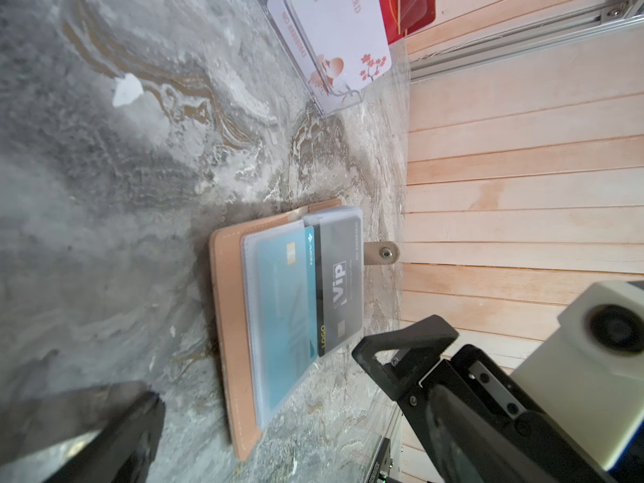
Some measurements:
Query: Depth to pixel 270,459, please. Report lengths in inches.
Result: 6.3 inches
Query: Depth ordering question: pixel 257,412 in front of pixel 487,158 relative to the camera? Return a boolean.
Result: true
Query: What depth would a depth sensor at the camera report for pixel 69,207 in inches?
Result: 2.7 inches
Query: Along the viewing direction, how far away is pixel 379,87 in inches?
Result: 15.2 inches
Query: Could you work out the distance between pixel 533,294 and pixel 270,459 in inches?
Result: 26.2 inches
